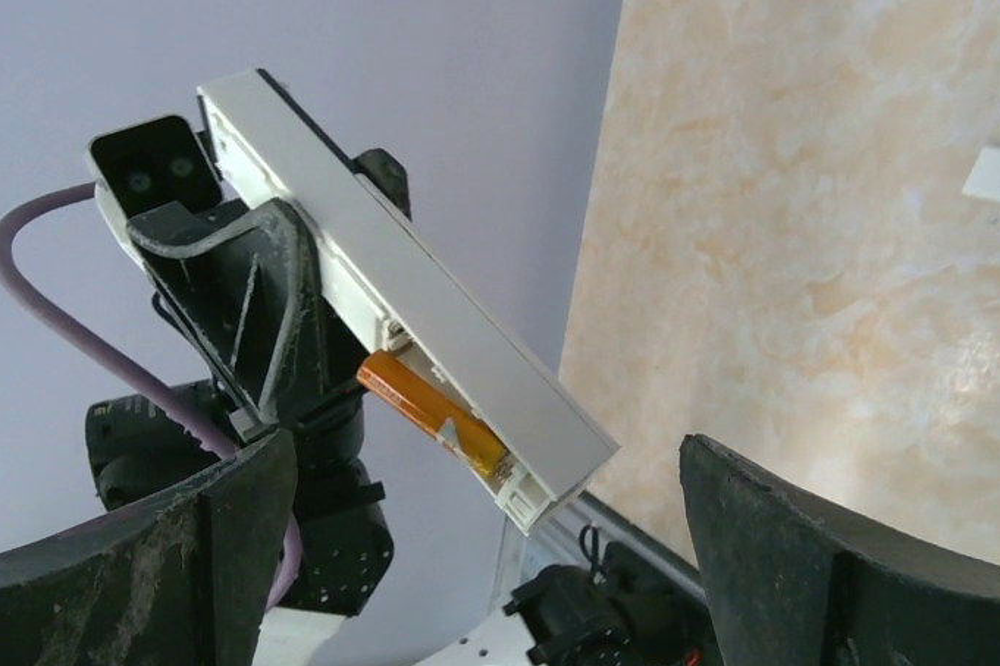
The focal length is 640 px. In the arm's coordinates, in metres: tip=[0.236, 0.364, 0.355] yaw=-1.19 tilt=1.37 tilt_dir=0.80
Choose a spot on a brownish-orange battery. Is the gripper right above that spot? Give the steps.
Brownish-orange battery: at (445, 421)
Spot straight below the gripper: (488, 443)
Error right in the picture ≈ -0.009 m
Error up in the picture ≈ 0.006 m
Picture right, in the arm's axes = (cos(yaw), sin(yaw)) = (cos(-1.19), sin(-1.19)) = (0.372, -0.928)
Picture up, in the arm's axes = (-sin(yaw), cos(yaw)) = (0.928, 0.372)
Move = error right × picture right + error up × picture up = -0.009 × (0.372, -0.928) + 0.006 × (0.928, 0.372) = (0.002, 0.011) m
Target = tip + move = (0.236, 0.364) + (0.002, 0.011) = (0.238, 0.375) m
Distance to move = √(0.002² + 0.011²) = 0.011 m
Lined up (within 0.02 m)? 0.011 < 0.02, so yes
